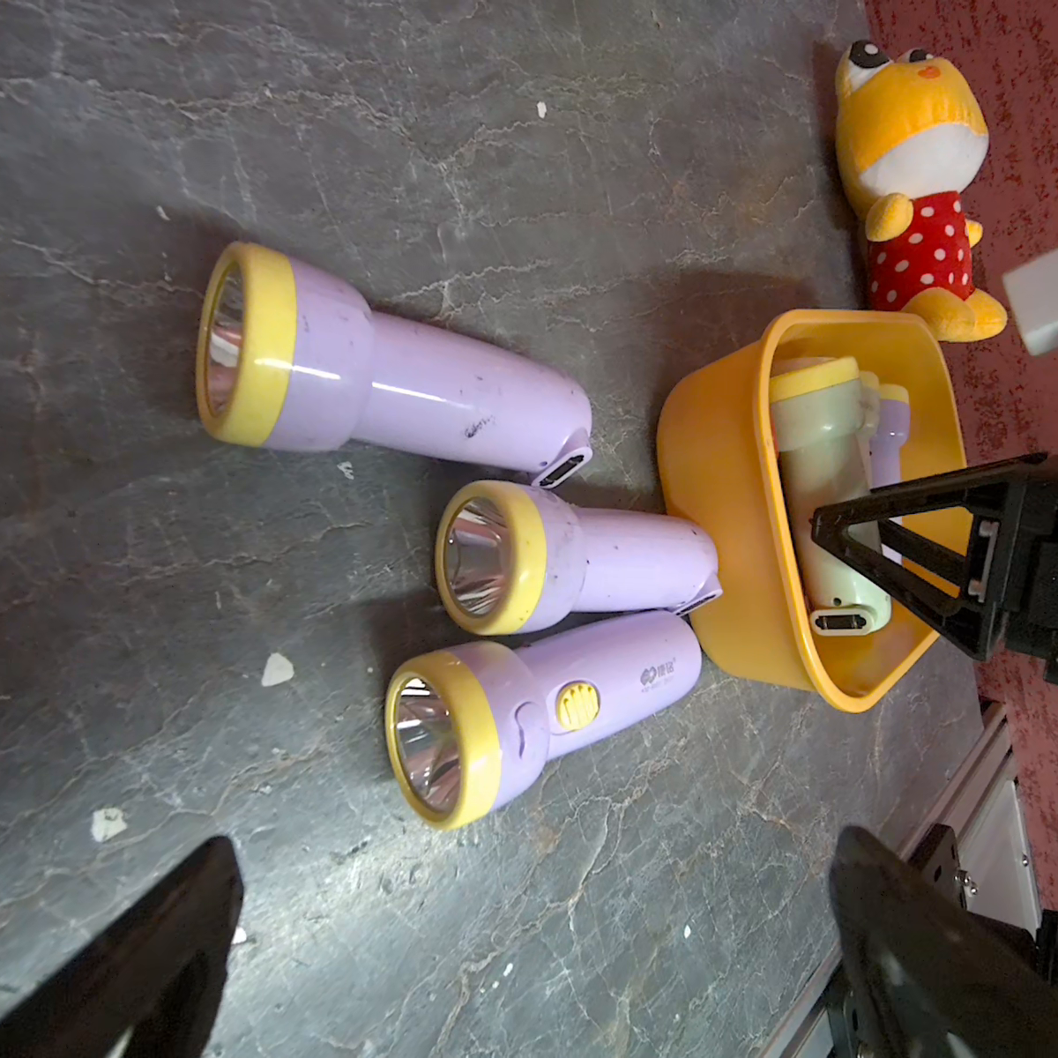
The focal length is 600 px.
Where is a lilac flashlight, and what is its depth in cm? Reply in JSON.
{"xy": [486, 707], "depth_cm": 15.9}
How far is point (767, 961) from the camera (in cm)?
30.1
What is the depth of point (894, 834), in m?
0.412
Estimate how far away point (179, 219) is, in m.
0.164
